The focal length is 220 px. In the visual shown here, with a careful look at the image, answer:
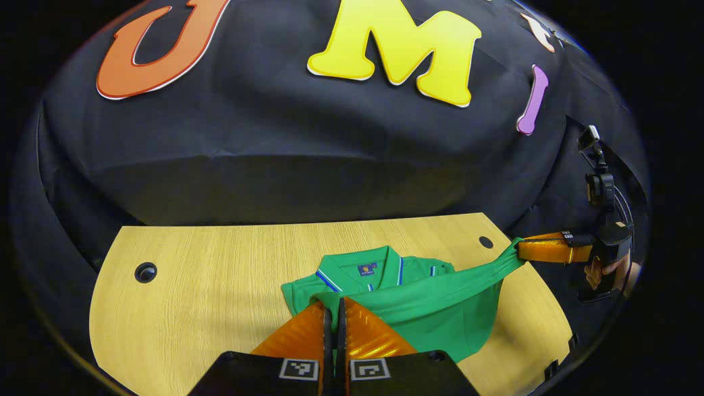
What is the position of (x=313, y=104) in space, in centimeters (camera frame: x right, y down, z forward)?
(-5.4, -15.8, 28.9)

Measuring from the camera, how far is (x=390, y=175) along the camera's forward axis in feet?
1.373

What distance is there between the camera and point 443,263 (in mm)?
395

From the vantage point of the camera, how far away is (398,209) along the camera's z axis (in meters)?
0.495

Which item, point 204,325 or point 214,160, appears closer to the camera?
point 204,325

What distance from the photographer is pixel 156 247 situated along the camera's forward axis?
0.278m

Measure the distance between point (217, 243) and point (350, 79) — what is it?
15.44 inches

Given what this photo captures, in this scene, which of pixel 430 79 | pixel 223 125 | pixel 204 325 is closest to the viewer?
pixel 204 325

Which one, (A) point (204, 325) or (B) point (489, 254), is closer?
(A) point (204, 325)

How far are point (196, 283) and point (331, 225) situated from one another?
29.3cm

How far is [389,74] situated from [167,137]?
0.371 metres

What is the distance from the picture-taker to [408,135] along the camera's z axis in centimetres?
37.0

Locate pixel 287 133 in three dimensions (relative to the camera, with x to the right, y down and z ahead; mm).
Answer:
(-97, -113, 307)

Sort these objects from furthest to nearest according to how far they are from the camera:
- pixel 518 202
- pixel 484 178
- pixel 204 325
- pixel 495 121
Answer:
pixel 518 202, pixel 484 178, pixel 495 121, pixel 204 325

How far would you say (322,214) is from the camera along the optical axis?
0.434m

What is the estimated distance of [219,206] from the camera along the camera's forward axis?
0.347 m

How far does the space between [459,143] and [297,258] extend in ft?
1.396

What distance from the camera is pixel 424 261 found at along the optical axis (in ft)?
1.280

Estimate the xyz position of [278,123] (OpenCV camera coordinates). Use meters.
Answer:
(-0.107, -0.128, 0.293)

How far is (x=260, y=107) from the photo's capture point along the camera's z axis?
0.268 metres

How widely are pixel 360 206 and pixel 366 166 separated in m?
0.105

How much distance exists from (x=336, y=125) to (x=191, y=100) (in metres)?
0.235

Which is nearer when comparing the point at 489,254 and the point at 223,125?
the point at 223,125
